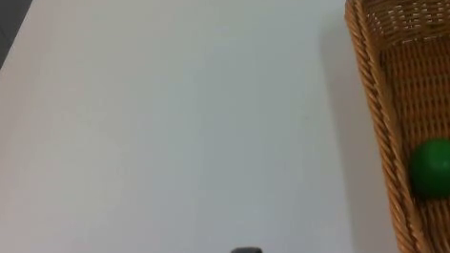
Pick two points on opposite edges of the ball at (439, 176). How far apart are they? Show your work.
Real size: about 4.5 cm
Opposite edges: (439, 138), (439, 198)
Size in the image = 198 - 138 = 60 px
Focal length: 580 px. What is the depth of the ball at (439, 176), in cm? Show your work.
Depth = focal length * real size / size in the image = 580 * 4.5 / 60 = 43.5 cm
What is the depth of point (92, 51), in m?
0.608
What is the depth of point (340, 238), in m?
0.447
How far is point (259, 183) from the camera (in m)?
0.485
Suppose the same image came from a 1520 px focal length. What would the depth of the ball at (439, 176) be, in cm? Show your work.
Depth = focal length * real size / size in the image = 1520 * 4.5 / 60 = 114.0 cm
